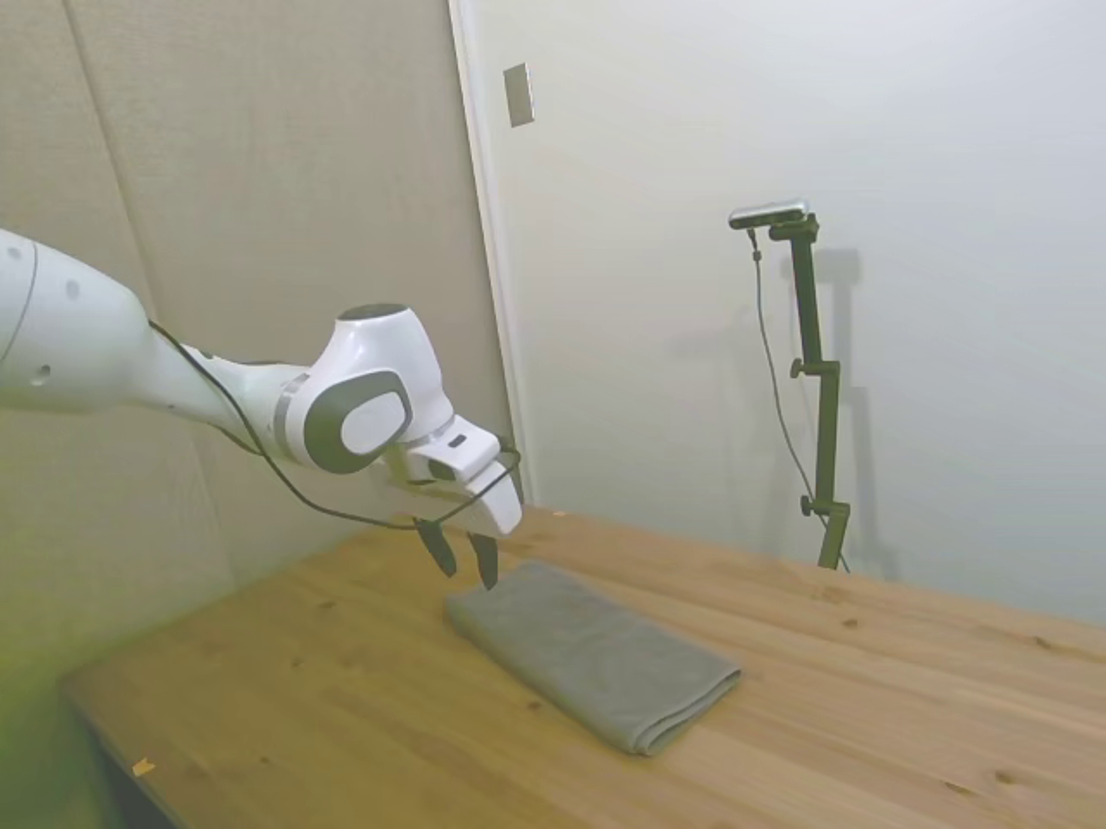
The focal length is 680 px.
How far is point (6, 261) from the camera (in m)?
0.398
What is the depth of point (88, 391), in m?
0.438
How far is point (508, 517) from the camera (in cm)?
70.2
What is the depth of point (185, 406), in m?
0.596
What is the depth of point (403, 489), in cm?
76.9
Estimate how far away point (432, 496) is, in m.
0.742
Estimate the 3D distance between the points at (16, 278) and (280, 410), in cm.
23.2
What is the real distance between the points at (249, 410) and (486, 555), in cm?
30.0
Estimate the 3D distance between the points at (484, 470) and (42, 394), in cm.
37.3
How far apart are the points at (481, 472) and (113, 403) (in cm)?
32.7
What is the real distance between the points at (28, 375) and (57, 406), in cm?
3.3
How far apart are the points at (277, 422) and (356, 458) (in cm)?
7.9
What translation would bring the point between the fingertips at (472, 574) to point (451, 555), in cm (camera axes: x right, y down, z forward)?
-2.5, -2.2, 0.3
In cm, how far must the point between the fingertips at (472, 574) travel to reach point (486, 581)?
3.4
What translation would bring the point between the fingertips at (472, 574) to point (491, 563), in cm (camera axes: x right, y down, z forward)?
2.5, -1.9, -2.8
